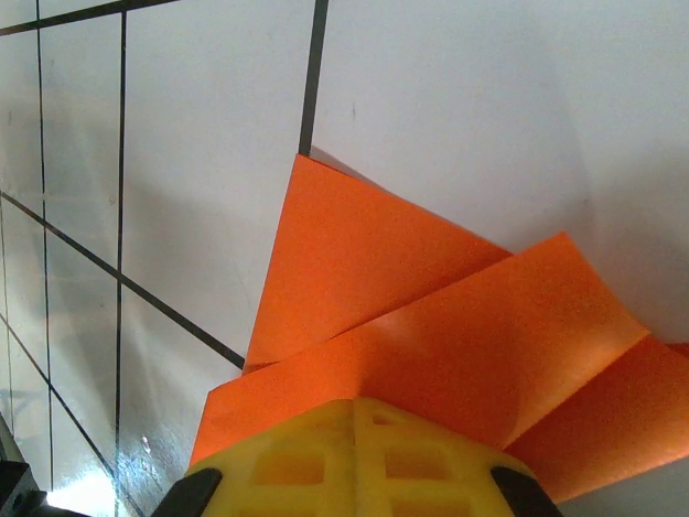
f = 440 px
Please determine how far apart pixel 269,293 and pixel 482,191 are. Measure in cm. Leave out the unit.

6.0

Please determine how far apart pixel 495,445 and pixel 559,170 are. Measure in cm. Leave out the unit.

4.5

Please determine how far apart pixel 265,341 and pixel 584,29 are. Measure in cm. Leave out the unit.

9.2

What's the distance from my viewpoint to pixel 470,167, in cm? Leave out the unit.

7.4

